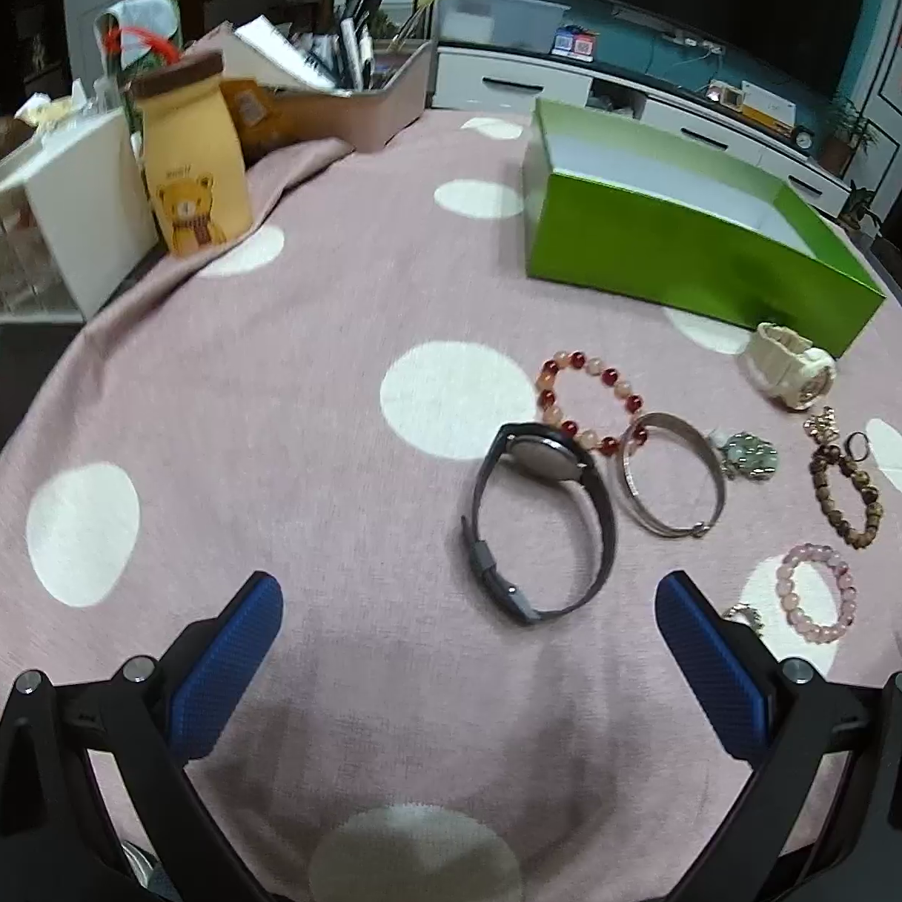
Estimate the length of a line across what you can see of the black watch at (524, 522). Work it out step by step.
Physical size ≈ 5.8 cm
Edge pixels: (463, 538), (610, 500)
Size in pixels = √((610 − 463)² + (538 − 500)²) = 152 px
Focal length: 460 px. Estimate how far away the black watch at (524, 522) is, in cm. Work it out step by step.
Distance = focal length × physical size / size in pixels = 460 × 5.8 / 152 = 17.6 cm
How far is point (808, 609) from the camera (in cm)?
16.4
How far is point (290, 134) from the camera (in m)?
0.327
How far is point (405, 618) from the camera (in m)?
0.152
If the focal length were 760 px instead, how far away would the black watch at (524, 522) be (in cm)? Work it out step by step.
Distance = focal length × physical size / size in pixels = 760 × 5.8 / 152 = 29.0 cm
